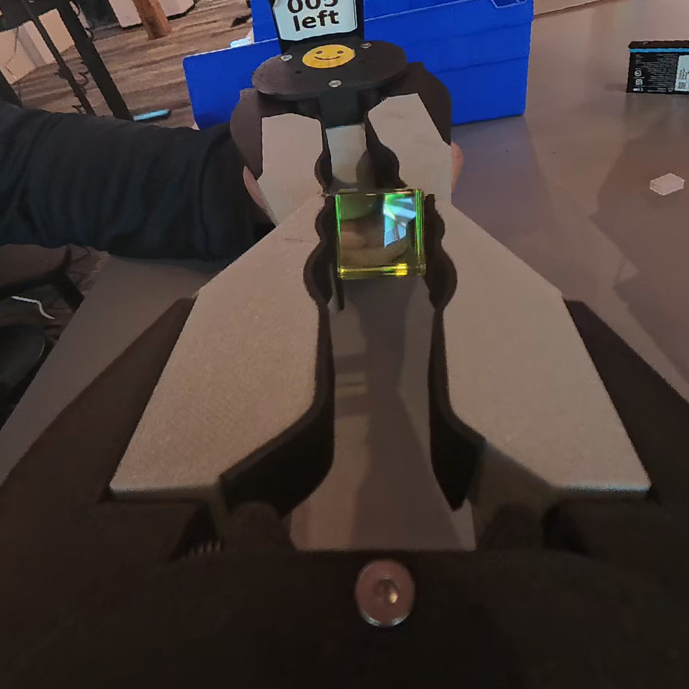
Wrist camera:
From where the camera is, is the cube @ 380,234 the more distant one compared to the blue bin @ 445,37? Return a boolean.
false

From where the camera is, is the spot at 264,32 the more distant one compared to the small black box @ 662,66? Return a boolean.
true

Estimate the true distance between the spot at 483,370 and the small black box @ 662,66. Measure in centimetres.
About 41.0 cm apart.

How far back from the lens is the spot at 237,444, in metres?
About 0.073 m from the camera.

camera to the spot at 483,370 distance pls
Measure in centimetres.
Approximately 8.0 cm.

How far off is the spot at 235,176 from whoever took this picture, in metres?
0.322 m or so.

